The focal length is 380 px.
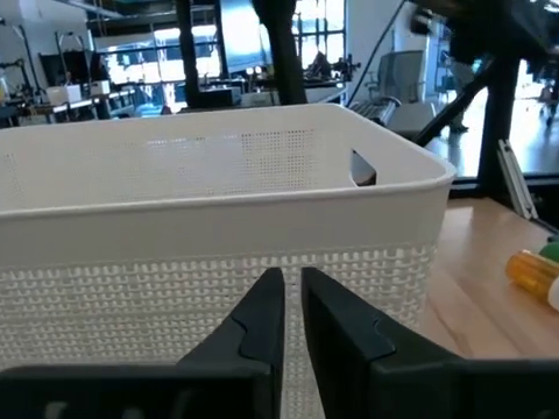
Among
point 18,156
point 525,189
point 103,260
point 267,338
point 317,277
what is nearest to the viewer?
point 267,338

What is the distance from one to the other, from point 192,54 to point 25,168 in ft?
2.884

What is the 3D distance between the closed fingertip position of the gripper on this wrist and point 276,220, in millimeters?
32

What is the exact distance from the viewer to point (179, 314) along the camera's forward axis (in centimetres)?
15.4

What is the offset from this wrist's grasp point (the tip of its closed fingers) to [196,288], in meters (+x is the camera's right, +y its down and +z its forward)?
(-0.036, 0.011, 0.039)

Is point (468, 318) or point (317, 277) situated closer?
point (317, 277)

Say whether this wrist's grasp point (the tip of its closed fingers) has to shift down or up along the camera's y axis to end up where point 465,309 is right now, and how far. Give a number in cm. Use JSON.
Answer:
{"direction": "down", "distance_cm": 8.7}

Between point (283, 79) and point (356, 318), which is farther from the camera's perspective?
point (283, 79)

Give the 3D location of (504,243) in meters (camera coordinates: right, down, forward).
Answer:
(0.316, 0.049, 0.549)

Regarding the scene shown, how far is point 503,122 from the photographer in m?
0.676

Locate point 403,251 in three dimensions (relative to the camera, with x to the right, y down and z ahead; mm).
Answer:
(46, 16, 145)

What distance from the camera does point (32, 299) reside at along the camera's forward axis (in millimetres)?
146

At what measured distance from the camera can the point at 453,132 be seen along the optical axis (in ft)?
2.410

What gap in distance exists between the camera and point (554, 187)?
706mm

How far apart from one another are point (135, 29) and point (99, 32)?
46.7 cm

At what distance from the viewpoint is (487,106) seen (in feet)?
2.228

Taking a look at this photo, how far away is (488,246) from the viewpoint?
545 mm

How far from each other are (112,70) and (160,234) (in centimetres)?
515.0

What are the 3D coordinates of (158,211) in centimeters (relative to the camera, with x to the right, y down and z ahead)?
(-4.4, 0.1, 13.5)

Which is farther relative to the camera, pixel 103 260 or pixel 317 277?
pixel 103 260

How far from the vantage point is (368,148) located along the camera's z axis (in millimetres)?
246

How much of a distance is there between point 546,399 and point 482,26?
440 mm

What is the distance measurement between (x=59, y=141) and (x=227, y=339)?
1.341 feet

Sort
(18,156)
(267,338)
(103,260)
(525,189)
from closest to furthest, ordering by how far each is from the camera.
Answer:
(267,338) < (103,260) < (18,156) < (525,189)

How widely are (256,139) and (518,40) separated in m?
0.272

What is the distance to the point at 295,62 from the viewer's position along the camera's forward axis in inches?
26.89

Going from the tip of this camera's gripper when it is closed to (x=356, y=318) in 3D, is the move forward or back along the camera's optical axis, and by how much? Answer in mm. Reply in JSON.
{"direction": "back", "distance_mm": 36}
